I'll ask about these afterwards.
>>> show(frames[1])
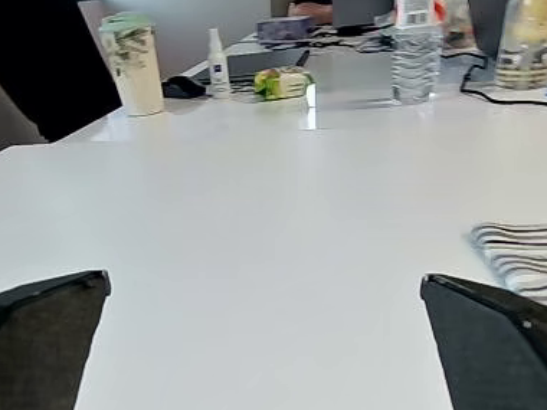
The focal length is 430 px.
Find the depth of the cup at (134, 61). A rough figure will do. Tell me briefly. About 30 inches from the camera.
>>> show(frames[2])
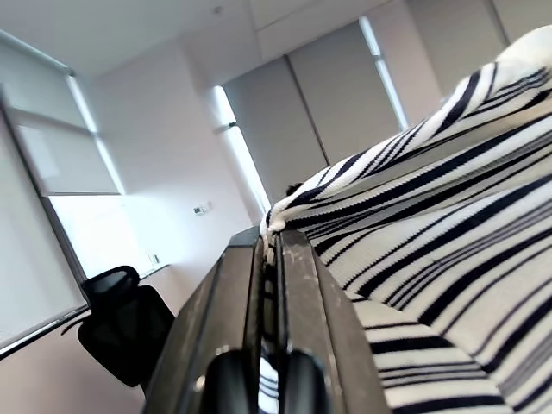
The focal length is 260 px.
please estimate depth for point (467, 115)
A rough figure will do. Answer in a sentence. I'd say 4 inches.
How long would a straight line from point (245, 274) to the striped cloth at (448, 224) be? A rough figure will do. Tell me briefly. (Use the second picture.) Straight line: 3 inches.
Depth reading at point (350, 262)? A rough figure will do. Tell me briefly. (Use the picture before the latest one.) About 13 inches from the camera.
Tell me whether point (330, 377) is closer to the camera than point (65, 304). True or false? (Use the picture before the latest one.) false
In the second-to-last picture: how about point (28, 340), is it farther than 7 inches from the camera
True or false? false
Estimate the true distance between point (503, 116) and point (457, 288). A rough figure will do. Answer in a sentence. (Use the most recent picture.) They're about 3 inches apart.
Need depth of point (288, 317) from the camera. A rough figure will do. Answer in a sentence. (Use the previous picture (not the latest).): I'd say 11 inches.
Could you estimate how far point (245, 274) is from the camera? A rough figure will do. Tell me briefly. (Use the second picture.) About 3 inches.
